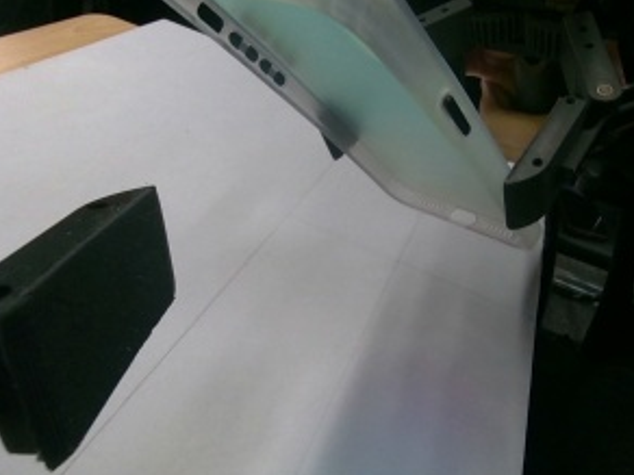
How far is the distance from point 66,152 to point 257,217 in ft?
0.521

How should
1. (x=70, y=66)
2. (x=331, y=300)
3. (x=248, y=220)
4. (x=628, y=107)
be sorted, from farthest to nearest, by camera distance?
(x=70, y=66) > (x=248, y=220) > (x=331, y=300) > (x=628, y=107)

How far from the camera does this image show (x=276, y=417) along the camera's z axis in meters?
0.248

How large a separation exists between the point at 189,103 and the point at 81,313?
0.437 meters

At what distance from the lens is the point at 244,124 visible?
1.511 ft

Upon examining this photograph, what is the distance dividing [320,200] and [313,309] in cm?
11.4

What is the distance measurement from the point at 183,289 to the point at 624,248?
1.185 feet

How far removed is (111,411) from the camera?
0.241m

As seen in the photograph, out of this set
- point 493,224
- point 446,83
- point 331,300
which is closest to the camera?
point 446,83

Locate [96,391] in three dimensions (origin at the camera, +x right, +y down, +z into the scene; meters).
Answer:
(-0.032, 0.023, 0.073)

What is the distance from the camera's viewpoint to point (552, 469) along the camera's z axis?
0.242 meters

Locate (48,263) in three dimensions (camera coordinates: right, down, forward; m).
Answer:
(-0.035, 0.003, 0.066)

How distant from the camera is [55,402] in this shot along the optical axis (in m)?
0.065

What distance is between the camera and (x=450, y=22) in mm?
187

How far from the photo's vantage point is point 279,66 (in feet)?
0.532

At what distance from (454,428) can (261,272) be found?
6.15 inches

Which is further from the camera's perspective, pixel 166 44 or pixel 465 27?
pixel 166 44

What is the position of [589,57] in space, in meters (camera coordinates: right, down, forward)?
(0.091, -0.060, 0.147)

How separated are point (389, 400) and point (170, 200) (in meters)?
0.215

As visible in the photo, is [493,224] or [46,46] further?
[46,46]

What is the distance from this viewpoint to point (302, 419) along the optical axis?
0.813ft

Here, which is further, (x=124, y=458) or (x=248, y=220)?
(x=248, y=220)

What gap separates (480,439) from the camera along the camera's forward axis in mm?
250
